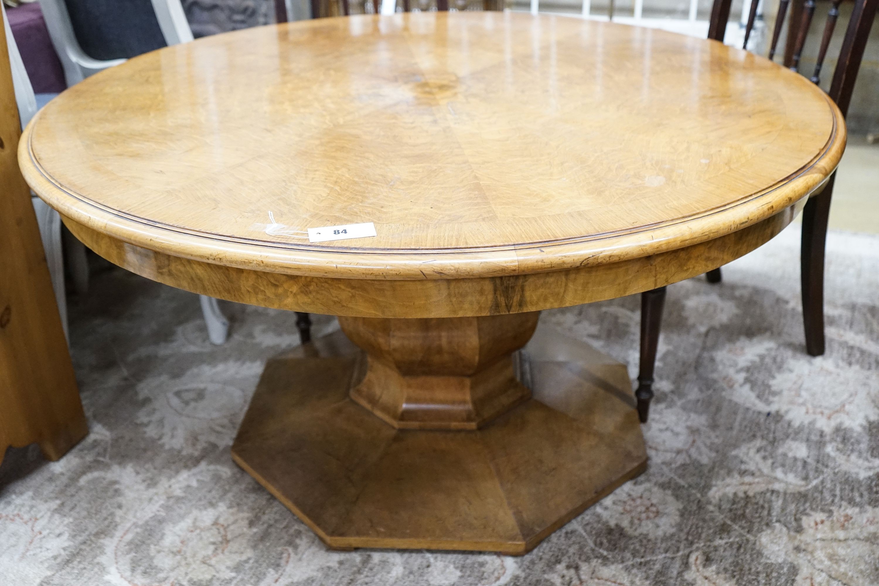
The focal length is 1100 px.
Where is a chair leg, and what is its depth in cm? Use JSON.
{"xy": [814, 268], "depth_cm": 224.2}
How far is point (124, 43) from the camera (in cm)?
272.5
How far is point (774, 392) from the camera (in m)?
2.22
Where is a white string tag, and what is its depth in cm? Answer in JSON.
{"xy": [341, 232], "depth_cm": 143.3}
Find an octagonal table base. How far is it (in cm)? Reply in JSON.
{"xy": [461, 447], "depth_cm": 202.0}
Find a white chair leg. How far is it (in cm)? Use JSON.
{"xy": [52, 252], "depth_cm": 214.4}
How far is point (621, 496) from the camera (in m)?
1.97
